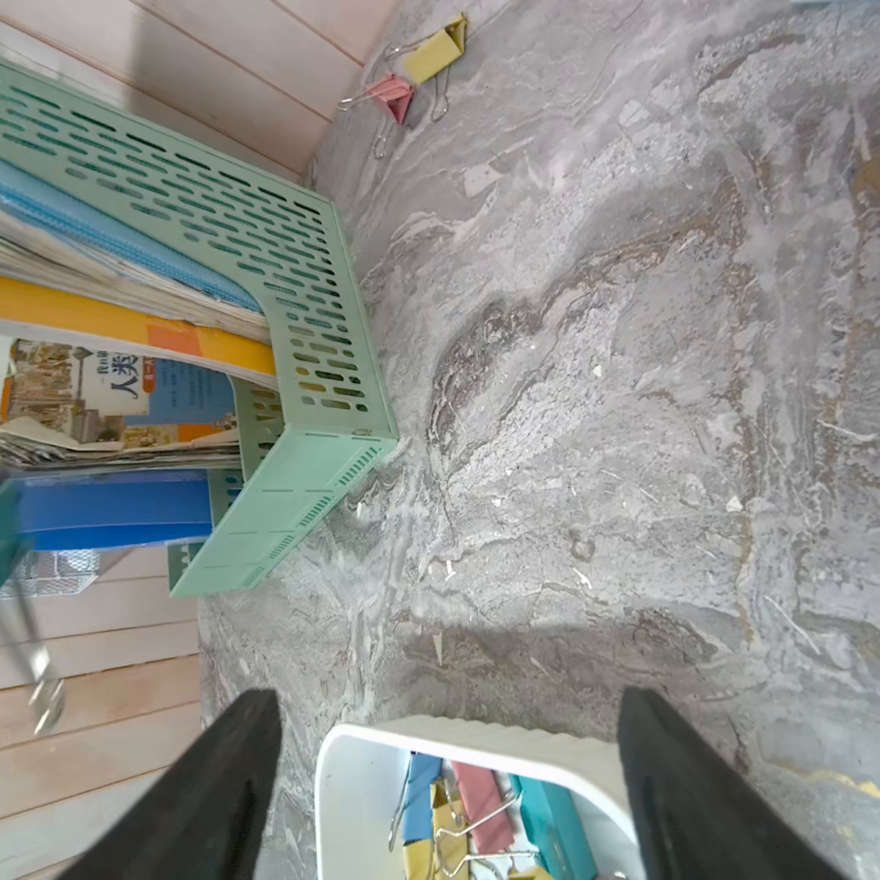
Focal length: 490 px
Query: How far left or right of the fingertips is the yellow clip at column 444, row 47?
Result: Left 1.0 centimetres
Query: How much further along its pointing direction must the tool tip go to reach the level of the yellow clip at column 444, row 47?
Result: Roughly 36.8 centimetres
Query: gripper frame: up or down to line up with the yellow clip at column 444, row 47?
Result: Up
